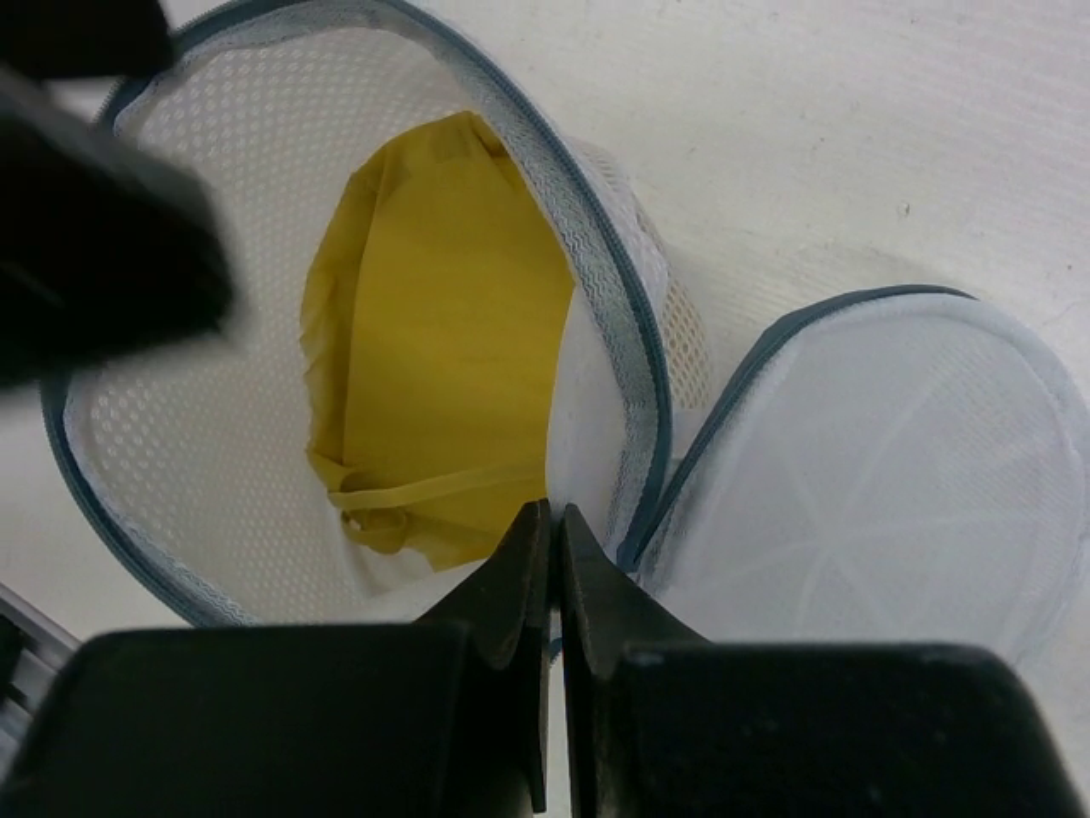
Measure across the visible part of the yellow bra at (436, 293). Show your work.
Real span ~ 14.5 cm
Edges: (403, 546), (461, 112)
Span in the image = sqrt((461 - 403)**2 + (546 - 112)**2) = 438 px
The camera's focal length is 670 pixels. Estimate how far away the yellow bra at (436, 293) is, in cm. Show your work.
Distance from the camera = focal length * real span / span in the image = 670 * 14.5 / 438 = 22.2 cm
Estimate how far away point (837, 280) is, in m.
0.24
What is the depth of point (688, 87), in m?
0.25
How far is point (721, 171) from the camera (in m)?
0.25
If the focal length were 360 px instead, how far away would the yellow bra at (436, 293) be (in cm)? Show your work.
Distance from the camera = focal length * real span / span in the image = 360 * 14.5 / 438 = 11.9 cm
